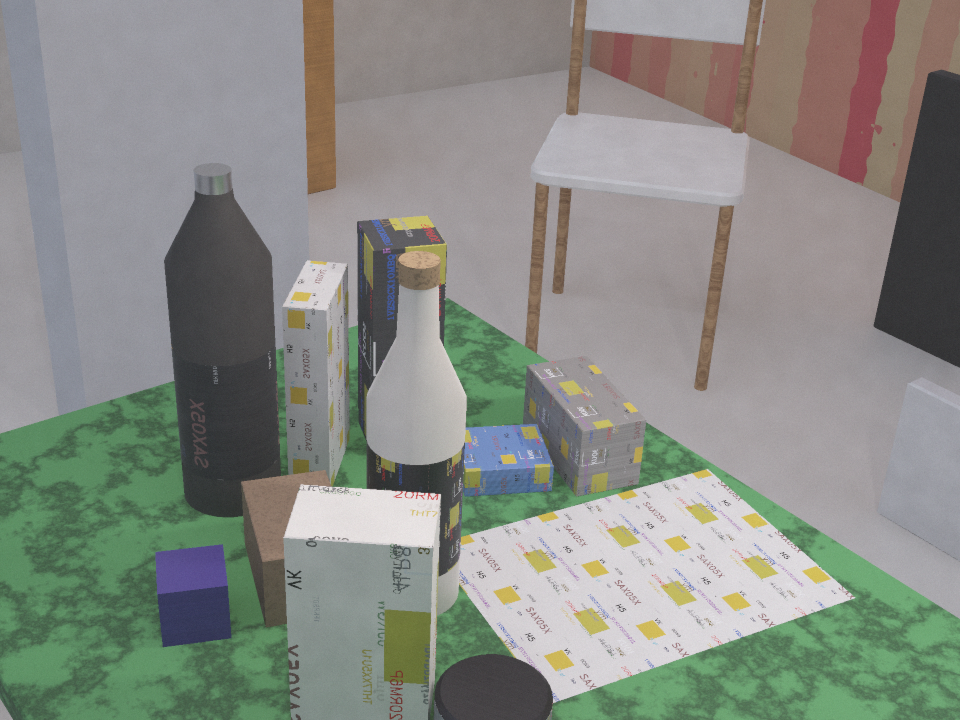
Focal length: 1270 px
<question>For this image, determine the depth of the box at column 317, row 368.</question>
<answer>111 cm</answer>
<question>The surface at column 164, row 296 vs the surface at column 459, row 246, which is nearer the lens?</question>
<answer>The surface at column 164, row 296</answer>
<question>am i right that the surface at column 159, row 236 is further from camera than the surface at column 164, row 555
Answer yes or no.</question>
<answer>Yes</answer>
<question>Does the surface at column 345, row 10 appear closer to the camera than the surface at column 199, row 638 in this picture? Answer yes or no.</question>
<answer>No</answer>
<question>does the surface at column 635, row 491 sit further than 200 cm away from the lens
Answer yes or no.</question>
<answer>No</answer>
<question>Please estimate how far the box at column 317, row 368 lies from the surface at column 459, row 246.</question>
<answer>231 cm</answer>
